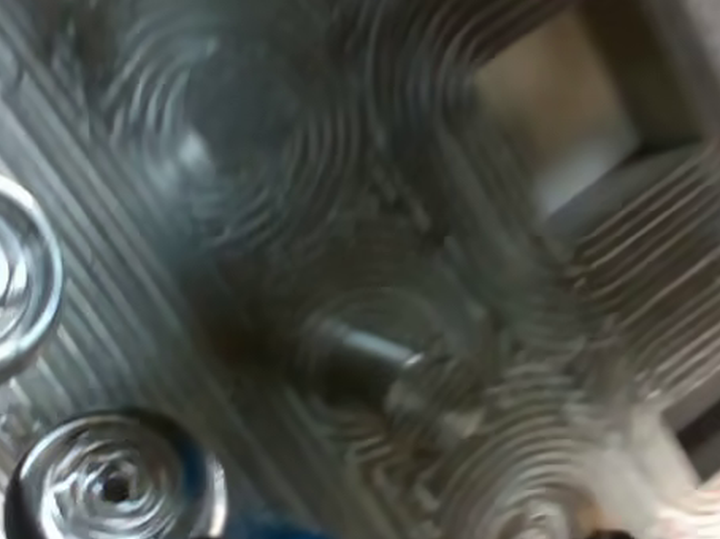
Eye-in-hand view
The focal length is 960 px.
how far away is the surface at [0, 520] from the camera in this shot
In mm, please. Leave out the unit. 178
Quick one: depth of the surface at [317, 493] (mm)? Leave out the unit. 193
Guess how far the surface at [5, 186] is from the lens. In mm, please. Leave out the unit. 174
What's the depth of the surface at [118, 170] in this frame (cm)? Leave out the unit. 17.9
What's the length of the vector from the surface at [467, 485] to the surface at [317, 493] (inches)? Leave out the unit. 1.3
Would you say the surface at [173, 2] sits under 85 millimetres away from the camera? no
